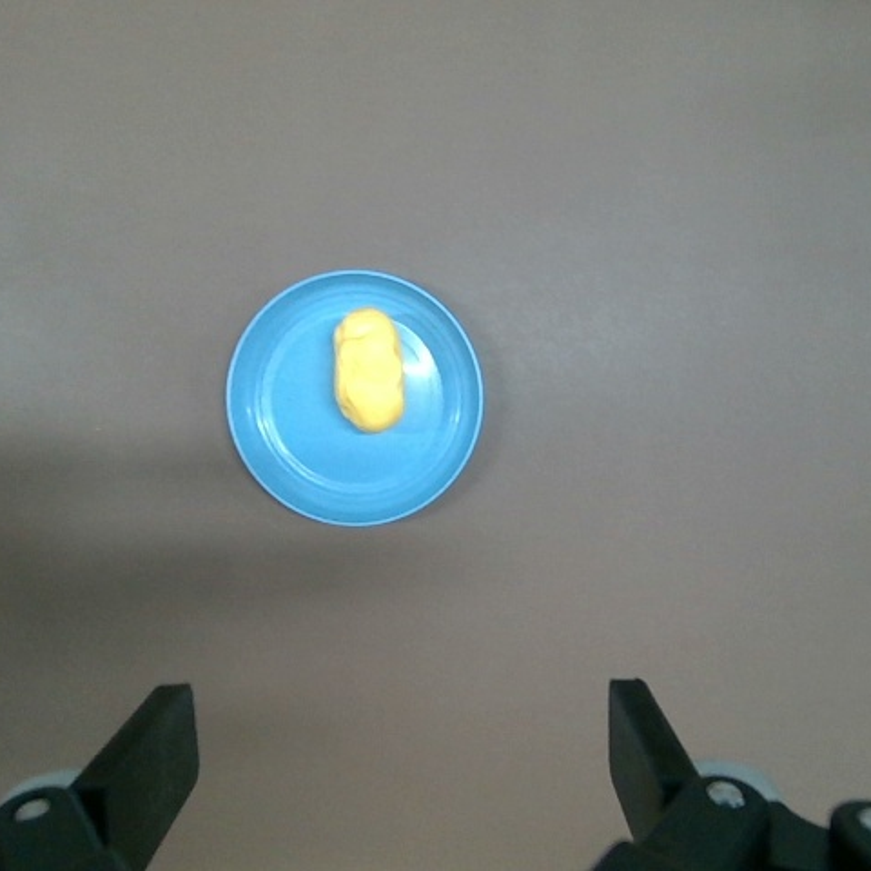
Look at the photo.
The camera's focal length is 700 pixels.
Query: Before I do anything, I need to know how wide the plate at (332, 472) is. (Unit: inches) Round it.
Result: 8 inches
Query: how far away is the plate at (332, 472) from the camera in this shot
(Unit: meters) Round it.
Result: 0.56 meters
